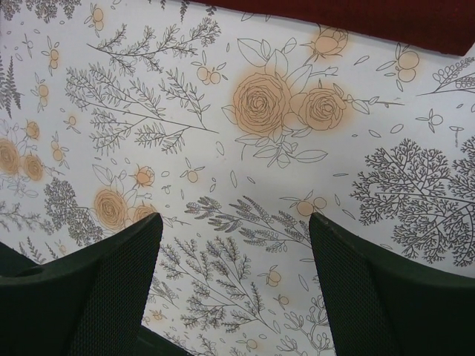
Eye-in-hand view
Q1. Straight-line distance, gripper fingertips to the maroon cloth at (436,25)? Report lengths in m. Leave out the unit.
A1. 0.144

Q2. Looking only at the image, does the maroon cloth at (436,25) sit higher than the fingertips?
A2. yes

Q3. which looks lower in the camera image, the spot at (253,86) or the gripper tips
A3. the gripper tips

